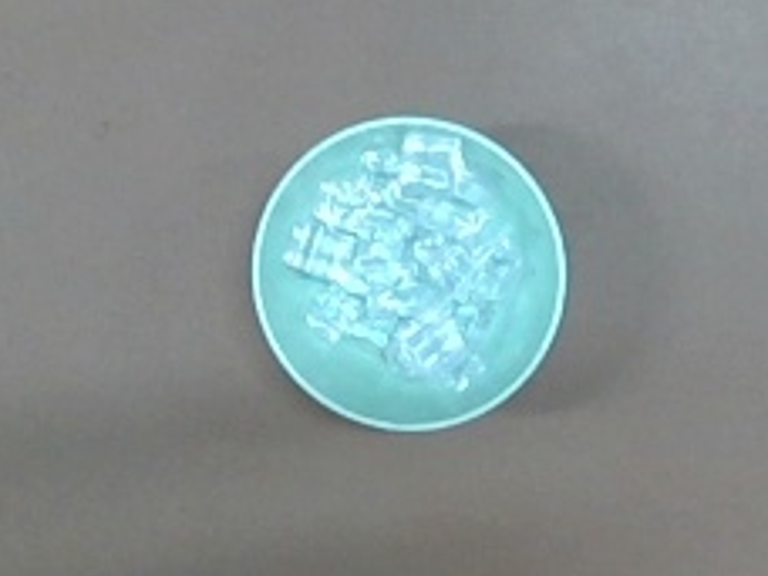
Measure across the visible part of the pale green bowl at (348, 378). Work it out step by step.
Real size ≈ 13.4 cm
Edge pixels: (254, 274), (564, 274)
Apparent size = 564 - 254 = 310 px
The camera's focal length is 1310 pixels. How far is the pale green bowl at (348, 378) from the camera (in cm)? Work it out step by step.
Depth = focal length · real size / apparent size = 1310 · 13.4 / 310 = 56.6 cm
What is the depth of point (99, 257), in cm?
61.0
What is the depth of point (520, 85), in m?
0.598
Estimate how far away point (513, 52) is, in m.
0.597
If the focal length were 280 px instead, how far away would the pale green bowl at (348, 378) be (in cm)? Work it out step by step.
Depth = focal length · real size / apparent size = 280 · 13.4 / 310 = 12.1 cm
